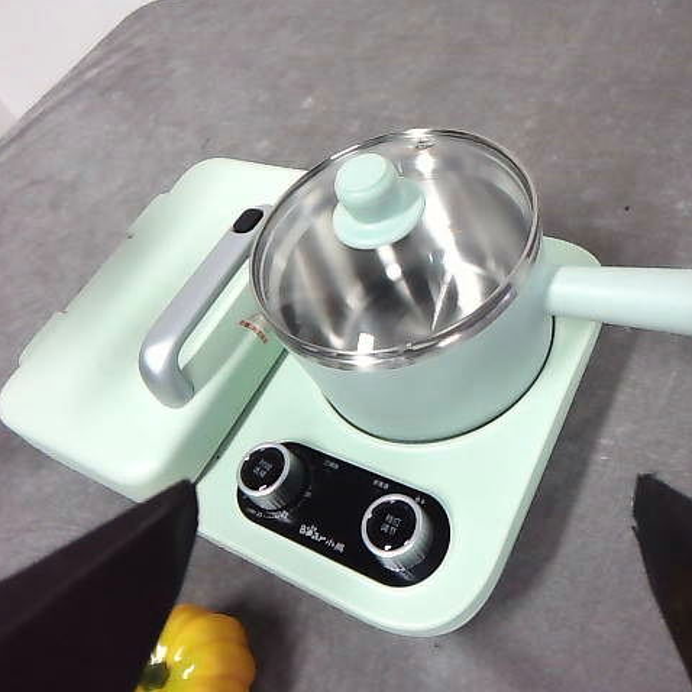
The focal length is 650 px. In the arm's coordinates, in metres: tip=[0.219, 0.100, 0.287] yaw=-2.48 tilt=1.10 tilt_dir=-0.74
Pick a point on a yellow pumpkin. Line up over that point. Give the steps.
Yellow pumpkin: pixel (203, 655)
Where the gripper would land: below the image
Error right in the image: about -0.181 m
Error up in the image: about 0.037 m
Image right, in the arm's axes = (cos(yaw), sin(yaw)) = (cos(-2.48), sin(-2.48)) = (-0.789, -0.614)
Image up, in the arm's axes = (-sin(yaw), cos(yaw)) = (0.614, -0.789)
Move = error right * image right + error up * image up = -0.181 * (-0.789, -0.614) + 0.037 * (0.614, -0.789) = (0.166, 0.082) m
New position = tip + move = (0.219, 0.100) + (0.166, 0.082) = (0.385, 0.182) m
Distance to move = sqrt(0.166^2 + 0.082^2) = 0.185 m
Already lined up (within 0.02 m)? 0.185 >= 0.02, so no
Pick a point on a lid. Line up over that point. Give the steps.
Lid: pixel (398, 246)
Where the gripper would land: below the image
Error right in the image: about -0.041 m
Error up in the image: about 0.189 m
Image right, in the arm's axes = (cos(yaw), sin(yaw)) = (cos(-2.48), sin(-2.48)) = (-0.789, -0.614)
Image up, in the arm's axes = (-sin(yaw), cos(yaw)) = (0.614, -0.789)
Move = error right * image right + error up * image up = -0.041 * (-0.789, -0.614) + 0.189 * (0.614, -0.789) = (0.148, -0.124) m
New position = tip + move = (0.219, 0.100) + (0.148, -0.124) = (0.367, -0.024) m
Distance to move = sqrt(0.148^2 + (-0.124)^2) = 0.193 m
Already lined up (within 0.02 m)? 0.193 >= 0.02, so no
